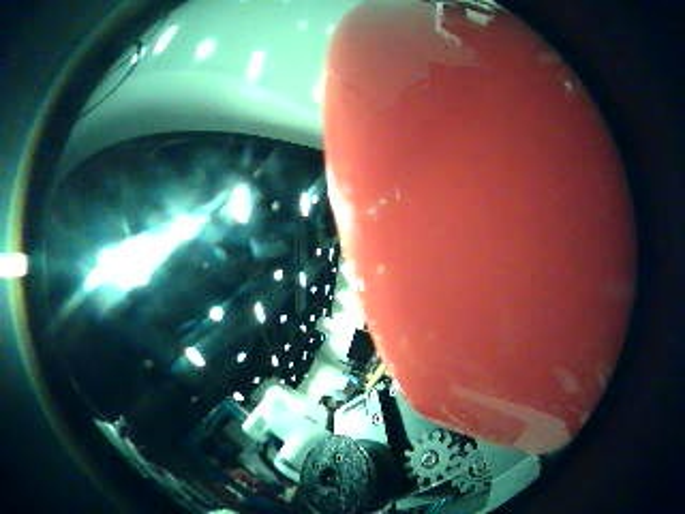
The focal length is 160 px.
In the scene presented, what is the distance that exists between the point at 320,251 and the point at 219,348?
3734mm

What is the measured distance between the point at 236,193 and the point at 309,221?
7.114ft

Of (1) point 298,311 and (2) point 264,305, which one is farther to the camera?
(1) point 298,311

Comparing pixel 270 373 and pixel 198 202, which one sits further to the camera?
pixel 270 373

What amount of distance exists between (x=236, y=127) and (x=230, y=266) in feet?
7.824

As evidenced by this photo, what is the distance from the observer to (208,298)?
240.7 centimetres

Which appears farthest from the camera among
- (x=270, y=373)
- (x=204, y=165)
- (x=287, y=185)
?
(x=270, y=373)

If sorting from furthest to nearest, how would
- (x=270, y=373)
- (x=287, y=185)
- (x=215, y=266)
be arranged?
1. (x=270, y=373)
2. (x=287, y=185)
3. (x=215, y=266)

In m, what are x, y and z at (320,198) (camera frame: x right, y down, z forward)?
(-0.621, -1.495, 4.285)

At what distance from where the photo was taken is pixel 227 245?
2.561 m

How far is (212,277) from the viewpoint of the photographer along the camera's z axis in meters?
2.426

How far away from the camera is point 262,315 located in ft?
11.259

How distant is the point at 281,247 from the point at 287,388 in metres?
4.763

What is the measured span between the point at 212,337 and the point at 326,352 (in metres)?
4.804

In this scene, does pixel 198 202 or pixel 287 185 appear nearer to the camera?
pixel 198 202

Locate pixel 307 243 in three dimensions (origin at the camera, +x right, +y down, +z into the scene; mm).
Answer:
(-974, -265, 4384)

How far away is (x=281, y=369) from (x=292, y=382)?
126.0 cm

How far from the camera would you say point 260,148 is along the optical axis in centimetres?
247.3

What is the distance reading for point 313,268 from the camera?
16.242ft

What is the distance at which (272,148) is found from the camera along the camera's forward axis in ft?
8.830

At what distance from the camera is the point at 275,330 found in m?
4.170

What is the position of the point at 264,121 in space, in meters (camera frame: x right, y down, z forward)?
(-0.999, -1.680, 1.566)

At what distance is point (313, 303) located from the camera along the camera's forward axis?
18.139ft
